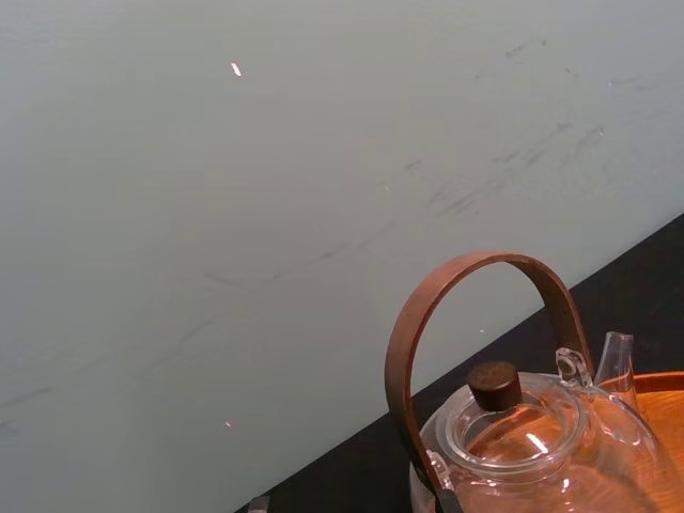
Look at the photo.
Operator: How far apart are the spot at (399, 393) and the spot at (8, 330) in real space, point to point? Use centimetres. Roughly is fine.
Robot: Estimated: 35 centimetres.
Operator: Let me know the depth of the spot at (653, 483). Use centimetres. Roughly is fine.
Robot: Approximately 17 centimetres.
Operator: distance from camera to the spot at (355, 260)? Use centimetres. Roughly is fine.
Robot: 42 centimetres.
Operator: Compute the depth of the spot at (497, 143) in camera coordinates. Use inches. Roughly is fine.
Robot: 17 inches from the camera.
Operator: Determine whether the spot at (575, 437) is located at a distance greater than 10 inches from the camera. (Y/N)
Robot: N
